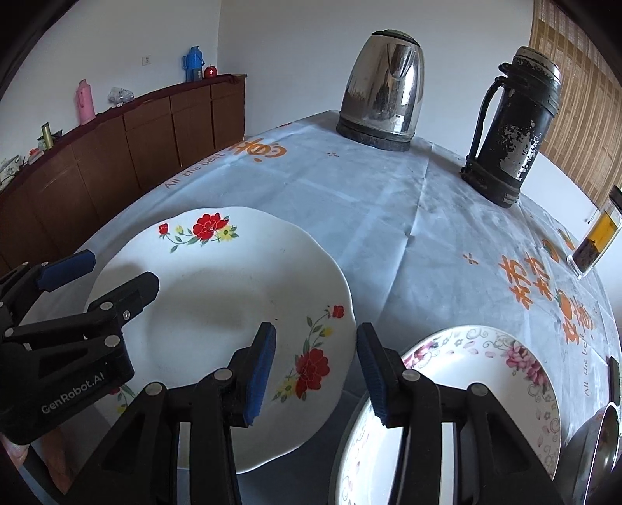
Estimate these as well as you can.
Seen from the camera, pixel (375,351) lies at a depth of 9.2 cm.
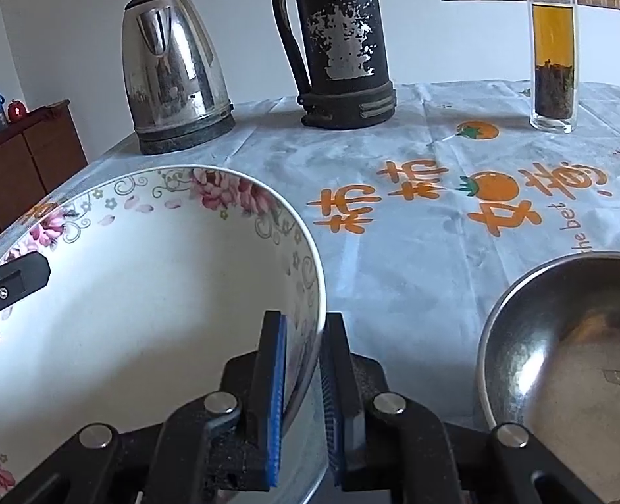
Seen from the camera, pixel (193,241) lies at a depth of 18.5 cm.
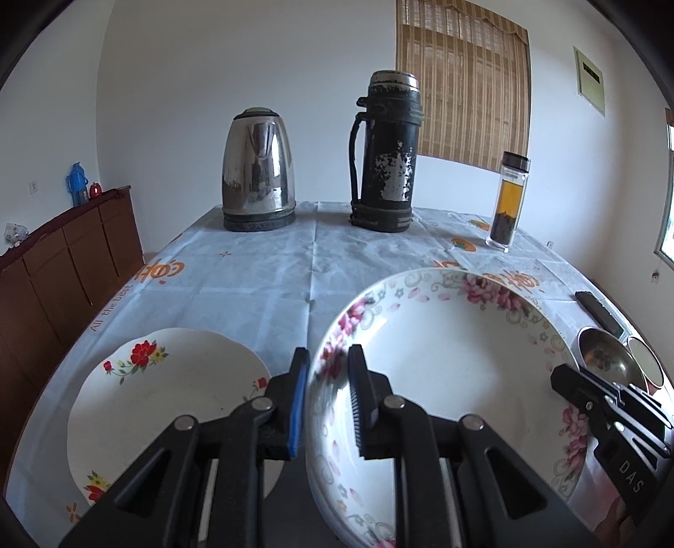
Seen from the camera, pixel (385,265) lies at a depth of 38.0 cm.
